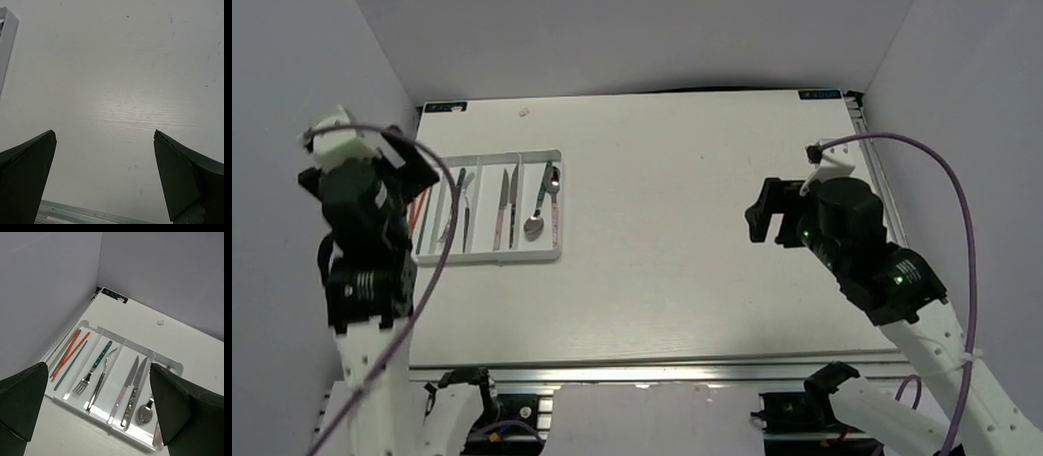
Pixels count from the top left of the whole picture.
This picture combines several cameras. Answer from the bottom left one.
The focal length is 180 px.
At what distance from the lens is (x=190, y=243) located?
0.52 metres

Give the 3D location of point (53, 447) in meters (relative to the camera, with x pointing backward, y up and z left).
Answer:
(-0.433, -0.251, 0.144)

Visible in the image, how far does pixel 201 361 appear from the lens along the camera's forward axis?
647 millimetres

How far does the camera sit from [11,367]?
453 mm

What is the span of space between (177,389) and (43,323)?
18.43 inches

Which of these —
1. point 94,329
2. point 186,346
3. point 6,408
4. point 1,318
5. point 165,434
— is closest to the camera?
point 6,408

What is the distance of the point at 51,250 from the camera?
388 millimetres

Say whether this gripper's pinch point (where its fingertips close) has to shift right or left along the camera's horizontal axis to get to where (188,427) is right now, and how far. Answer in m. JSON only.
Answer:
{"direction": "right", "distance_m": 0.045}

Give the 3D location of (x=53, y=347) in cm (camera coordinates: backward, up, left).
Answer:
(-57.8, -1.1, 18.7)

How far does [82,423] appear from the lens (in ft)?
1.55

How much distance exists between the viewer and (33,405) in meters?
0.12

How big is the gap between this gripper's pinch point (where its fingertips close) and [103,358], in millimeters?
430

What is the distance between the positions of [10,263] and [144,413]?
461 mm

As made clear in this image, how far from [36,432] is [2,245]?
1.340 ft

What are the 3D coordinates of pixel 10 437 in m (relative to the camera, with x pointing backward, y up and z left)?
(-0.090, -0.048, 0.052)

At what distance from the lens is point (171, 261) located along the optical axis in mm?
577

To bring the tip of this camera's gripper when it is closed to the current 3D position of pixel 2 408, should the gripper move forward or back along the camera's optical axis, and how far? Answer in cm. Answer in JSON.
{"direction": "back", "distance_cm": 6.7}

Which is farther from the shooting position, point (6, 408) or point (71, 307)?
point (71, 307)

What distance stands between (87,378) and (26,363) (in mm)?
179

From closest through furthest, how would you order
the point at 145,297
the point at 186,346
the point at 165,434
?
the point at 165,434 → the point at 186,346 → the point at 145,297

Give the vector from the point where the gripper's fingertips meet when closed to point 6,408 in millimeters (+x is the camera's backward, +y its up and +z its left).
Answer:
(63, -13, 40)

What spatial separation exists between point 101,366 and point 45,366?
0.42m

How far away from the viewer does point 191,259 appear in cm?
54.9

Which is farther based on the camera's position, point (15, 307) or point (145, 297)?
point (145, 297)

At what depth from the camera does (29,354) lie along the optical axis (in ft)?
1.64

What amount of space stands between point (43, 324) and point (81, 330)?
5.73 inches

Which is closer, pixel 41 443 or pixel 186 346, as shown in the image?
pixel 41 443
